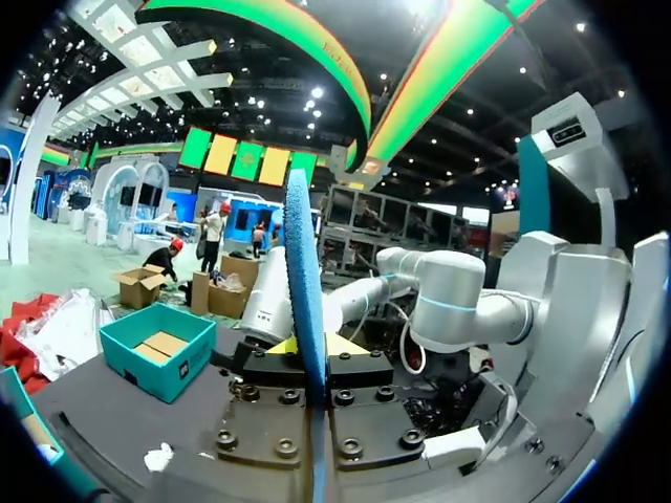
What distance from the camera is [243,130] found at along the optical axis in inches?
256.66

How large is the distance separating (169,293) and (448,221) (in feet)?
13.777

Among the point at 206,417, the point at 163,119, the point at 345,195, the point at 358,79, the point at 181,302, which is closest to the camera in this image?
the point at 206,417

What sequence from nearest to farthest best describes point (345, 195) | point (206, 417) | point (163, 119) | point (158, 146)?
point (206, 417), point (345, 195), point (163, 119), point (158, 146)

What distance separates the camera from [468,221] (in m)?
2.332

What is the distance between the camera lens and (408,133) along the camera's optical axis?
5072 millimetres

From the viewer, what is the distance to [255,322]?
350 mm

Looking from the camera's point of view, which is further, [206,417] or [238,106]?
[238,106]

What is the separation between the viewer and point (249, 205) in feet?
22.604

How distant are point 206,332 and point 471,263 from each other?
0.790 m

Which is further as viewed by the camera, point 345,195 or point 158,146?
point 158,146

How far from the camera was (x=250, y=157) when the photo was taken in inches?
269.95

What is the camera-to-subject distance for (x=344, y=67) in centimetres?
335.7

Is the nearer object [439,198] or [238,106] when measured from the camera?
[238,106]

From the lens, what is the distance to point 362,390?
71 mm

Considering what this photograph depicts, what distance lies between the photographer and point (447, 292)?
328 mm

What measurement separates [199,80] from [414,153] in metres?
6.814

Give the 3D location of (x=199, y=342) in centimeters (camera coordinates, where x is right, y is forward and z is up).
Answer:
(-42.5, 60.3, -30.4)

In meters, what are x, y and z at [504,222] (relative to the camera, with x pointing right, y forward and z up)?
(5.664, 5.406, 0.897)

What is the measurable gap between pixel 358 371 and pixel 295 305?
3.5 cm

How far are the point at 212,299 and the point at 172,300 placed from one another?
0.853m

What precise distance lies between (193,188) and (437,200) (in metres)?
8.497

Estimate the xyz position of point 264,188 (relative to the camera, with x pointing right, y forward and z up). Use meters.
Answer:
(-2.182, 7.256, 2.163)
